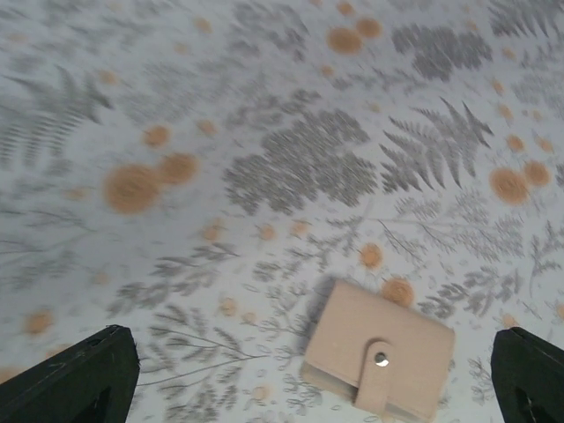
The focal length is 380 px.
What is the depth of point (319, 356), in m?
0.28
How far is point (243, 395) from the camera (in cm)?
27.6
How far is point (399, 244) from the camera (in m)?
0.34
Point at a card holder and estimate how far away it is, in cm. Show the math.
Position in the image: (377, 357)
Opposite edges: (316, 329), (443, 384)
Size in pixels = √((443 - 316)² + (384 - 329)²) = 138 px
True size ≈ 10.4 cm
Distance = focal length · true size / size in pixels = 380 · 10.4 / 138 = 28.6 cm
